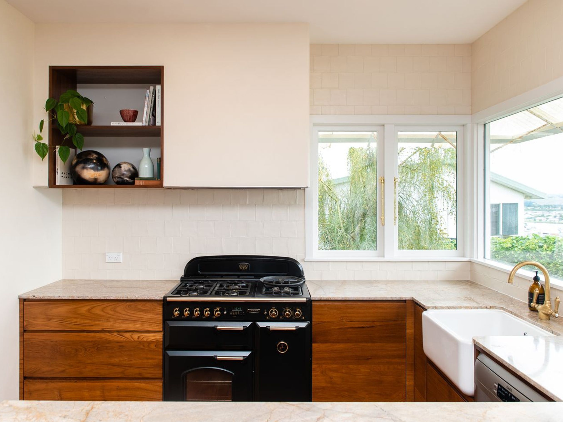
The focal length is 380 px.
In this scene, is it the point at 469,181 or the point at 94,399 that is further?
the point at 469,181

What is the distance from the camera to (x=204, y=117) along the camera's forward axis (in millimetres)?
2624

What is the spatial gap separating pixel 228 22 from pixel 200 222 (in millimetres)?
1467

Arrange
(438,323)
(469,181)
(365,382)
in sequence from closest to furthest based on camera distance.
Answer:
(438,323)
(365,382)
(469,181)

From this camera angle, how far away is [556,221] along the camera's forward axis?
6.99 ft

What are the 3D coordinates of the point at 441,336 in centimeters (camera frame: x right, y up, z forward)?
(81, -64, 189)

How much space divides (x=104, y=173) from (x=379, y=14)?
7.24ft

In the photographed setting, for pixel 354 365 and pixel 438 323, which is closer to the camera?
pixel 438 323

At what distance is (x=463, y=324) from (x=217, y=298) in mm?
1493

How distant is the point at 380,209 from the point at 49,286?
2535 mm

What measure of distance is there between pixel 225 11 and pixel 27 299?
2268 millimetres

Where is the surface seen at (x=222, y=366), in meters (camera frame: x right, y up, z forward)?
(-0.36, -0.95, 2.32)

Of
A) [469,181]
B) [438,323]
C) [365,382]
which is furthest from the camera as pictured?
[469,181]

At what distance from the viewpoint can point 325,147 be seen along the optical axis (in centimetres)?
307

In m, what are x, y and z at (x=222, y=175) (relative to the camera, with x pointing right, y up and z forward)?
(-0.40, 0.24, 2.63)

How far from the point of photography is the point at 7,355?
2.39 m

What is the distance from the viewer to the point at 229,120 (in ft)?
8.59

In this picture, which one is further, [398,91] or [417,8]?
[398,91]

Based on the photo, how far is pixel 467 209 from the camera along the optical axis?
296cm

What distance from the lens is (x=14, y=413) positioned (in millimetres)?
930

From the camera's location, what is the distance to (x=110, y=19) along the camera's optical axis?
2.61 meters

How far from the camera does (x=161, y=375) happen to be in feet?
7.90

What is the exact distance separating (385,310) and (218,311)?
1064 millimetres
